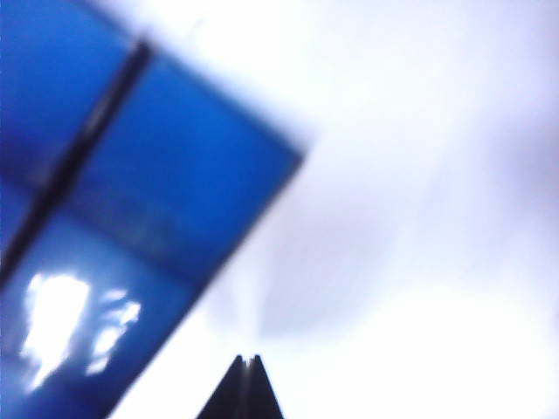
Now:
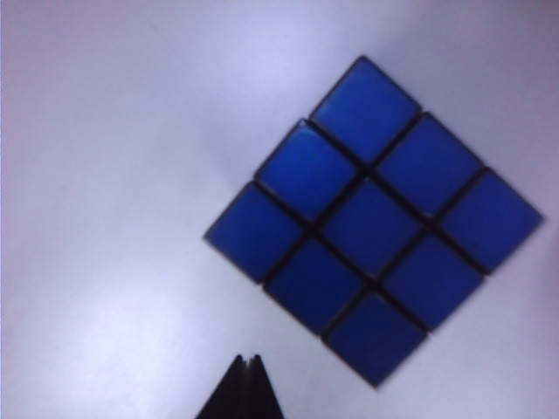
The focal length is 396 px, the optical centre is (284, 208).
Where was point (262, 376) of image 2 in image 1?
on the gripper
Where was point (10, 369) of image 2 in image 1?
out of view
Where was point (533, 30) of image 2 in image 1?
out of view
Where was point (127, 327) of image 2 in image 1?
out of view
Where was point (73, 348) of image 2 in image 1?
out of view
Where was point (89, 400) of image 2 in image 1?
out of view
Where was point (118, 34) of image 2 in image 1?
out of view
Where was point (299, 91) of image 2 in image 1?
out of view
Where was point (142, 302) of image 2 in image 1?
out of view
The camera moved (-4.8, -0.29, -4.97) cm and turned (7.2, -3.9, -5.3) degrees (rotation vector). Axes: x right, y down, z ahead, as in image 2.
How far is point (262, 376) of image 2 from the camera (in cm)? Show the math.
Same point in image 1: it moves with the camera, so can't triangulate
Depth by eye ≈ 8.6 cm
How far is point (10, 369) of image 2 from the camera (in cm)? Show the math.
Same point in image 1: out of view, so can't triangulate
Depth by eye ≈ 16.7 cm
